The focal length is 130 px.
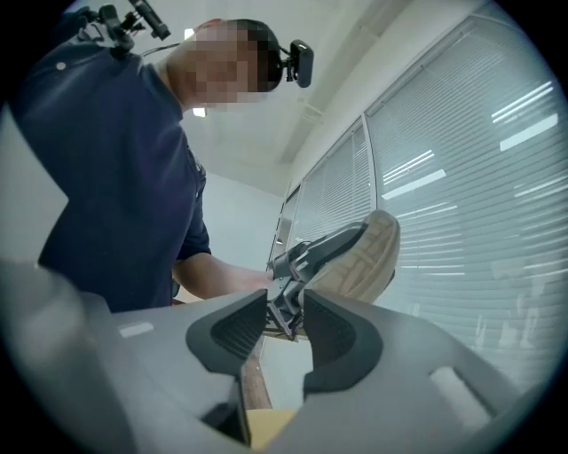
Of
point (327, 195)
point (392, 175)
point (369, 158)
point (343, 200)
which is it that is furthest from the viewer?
point (327, 195)

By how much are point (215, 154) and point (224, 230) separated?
74.80 inches

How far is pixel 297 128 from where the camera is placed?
80.63 inches

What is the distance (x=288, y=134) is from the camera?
2213 millimetres

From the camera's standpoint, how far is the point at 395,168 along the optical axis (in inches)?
19.57

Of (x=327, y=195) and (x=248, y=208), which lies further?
(x=248, y=208)

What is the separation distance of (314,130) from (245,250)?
7.965ft

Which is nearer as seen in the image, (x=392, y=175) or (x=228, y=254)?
(x=392, y=175)

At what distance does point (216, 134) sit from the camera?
7.900 feet

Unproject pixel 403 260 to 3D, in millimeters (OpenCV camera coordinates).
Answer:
(413, 124, 370)

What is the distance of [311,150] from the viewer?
1813mm

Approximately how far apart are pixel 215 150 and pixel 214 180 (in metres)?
0.911

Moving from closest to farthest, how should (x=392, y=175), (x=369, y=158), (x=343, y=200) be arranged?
(x=392, y=175)
(x=369, y=158)
(x=343, y=200)

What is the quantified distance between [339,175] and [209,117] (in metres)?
2.795

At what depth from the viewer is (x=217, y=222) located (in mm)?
2315

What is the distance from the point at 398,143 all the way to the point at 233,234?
2.441m

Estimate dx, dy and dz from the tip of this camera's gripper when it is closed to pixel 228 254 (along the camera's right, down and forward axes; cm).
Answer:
(-98.2, 46.1, 211.0)

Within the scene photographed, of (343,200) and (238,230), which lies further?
(238,230)

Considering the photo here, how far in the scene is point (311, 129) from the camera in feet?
6.570

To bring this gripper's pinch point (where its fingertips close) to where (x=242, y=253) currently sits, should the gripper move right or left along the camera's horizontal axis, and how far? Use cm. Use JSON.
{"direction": "left", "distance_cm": 73.9}

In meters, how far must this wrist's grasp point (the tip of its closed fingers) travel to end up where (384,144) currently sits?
0.902

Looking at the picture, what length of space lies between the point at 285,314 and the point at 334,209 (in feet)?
2.981

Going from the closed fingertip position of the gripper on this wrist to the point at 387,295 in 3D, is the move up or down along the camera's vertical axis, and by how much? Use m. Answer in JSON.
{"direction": "down", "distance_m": 0.201}

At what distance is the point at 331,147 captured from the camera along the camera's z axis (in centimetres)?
119.3

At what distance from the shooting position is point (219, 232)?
7.456 ft

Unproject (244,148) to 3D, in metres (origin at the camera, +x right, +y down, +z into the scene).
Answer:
(-0.910, -1.721, 2.712)

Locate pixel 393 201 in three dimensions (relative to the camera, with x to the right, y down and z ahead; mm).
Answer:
(464, -99, 477)
